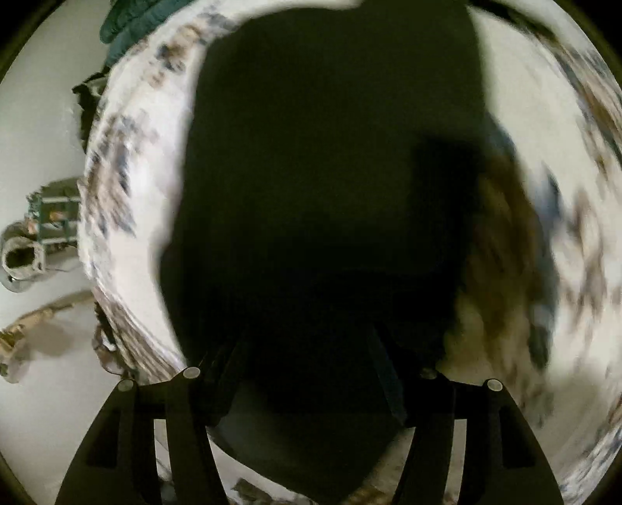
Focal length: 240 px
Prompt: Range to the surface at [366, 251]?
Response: The depth is 0.18 meters.

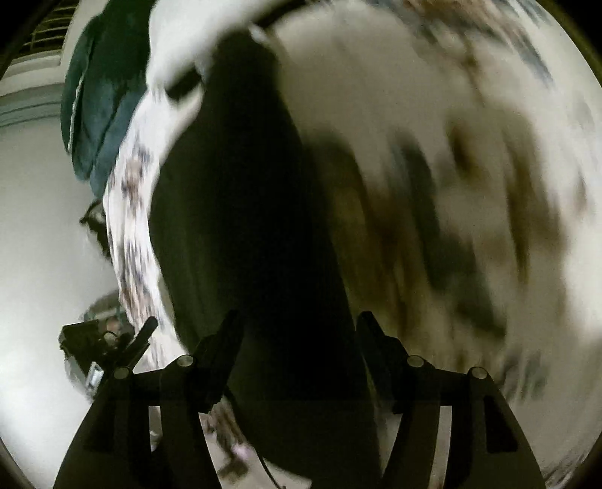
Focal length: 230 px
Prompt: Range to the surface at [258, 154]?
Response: The depth is 0.19 meters.

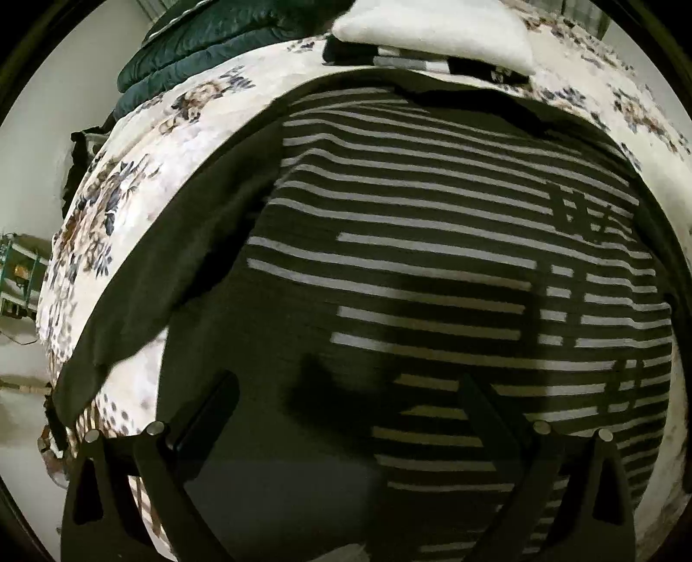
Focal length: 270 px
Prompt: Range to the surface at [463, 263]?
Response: The depth is 0.16 meters.

